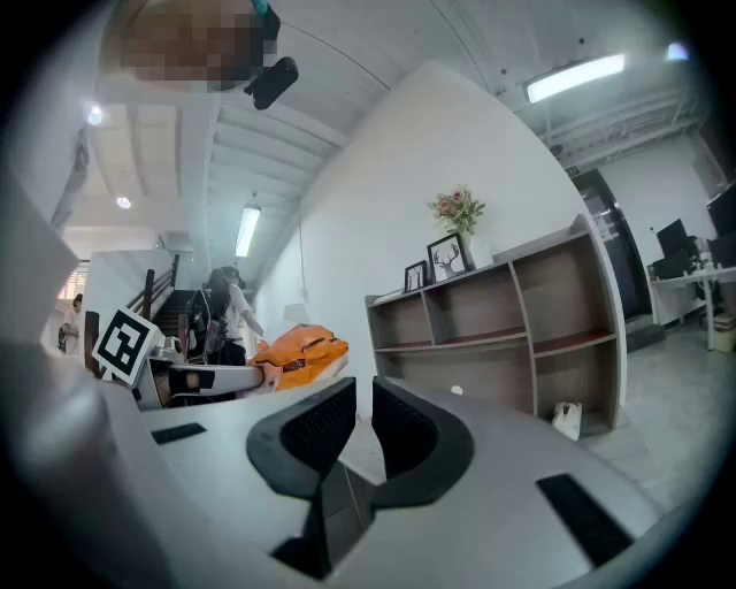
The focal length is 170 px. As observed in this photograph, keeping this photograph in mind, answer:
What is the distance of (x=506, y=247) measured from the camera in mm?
482

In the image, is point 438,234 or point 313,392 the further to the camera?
point 438,234

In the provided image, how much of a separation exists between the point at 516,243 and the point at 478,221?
0.16m

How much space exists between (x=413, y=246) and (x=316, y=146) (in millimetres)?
1795

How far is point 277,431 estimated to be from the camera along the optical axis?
0.157 ft

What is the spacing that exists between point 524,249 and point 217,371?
755mm

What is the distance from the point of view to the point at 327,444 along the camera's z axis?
7.2cm

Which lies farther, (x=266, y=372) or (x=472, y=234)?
(x=472, y=234)

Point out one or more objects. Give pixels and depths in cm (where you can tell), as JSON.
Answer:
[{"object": "pack", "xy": [293, 349], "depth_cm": 18.5}, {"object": "shelf", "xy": [505, 328]}]

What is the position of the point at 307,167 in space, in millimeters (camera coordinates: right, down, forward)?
(-731, -1515, 1768)

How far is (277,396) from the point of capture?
0.242 feet

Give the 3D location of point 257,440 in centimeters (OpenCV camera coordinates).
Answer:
(-3.7, 4.9, 4.2)

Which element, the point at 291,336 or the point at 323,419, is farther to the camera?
the point at 291,336

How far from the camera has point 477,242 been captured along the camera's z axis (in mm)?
520

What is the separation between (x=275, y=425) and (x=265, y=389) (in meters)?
0.16

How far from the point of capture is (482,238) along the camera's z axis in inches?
21.26

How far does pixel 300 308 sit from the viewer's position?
1.14 metres

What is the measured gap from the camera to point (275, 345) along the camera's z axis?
0.19 metres
